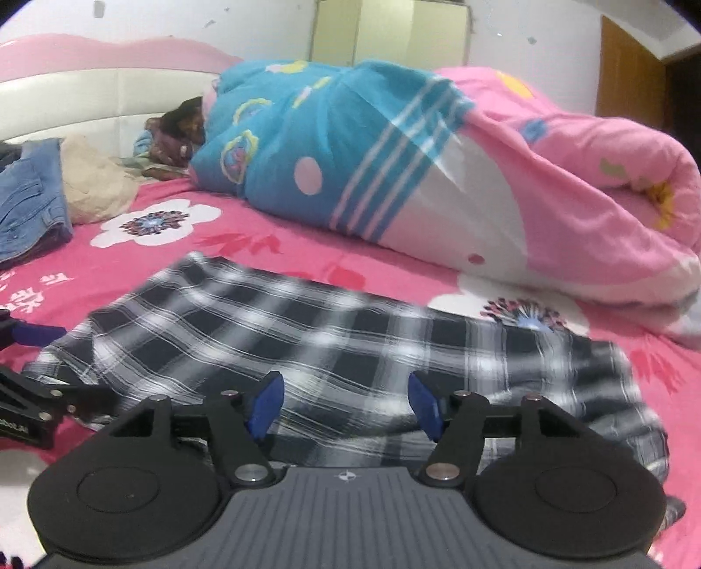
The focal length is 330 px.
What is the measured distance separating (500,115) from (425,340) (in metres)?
0.498

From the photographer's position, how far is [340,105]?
396 millimetres

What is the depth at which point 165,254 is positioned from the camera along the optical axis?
0.390 m

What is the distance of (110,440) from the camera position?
0.182 ft

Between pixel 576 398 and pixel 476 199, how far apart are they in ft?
0.809

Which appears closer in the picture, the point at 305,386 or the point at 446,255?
the point at 305,386

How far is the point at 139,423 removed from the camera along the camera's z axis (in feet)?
0.240

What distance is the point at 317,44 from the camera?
5.613 feet

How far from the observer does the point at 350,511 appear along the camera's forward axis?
0.152ft

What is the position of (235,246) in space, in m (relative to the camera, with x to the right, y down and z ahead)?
(-0.162, -0.080, 0.445)

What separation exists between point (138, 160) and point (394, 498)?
1.177 m

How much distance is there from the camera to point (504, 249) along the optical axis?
1.176 feet

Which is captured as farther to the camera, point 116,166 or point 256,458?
point 116,166

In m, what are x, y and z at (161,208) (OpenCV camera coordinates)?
(-0.377, -0.189, 0.564)

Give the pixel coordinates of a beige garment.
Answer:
(97, 188)

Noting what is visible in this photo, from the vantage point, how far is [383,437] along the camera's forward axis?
17.2cm

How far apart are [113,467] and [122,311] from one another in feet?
0.781

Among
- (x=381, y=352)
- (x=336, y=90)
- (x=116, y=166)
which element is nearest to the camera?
(x=381, y=352)
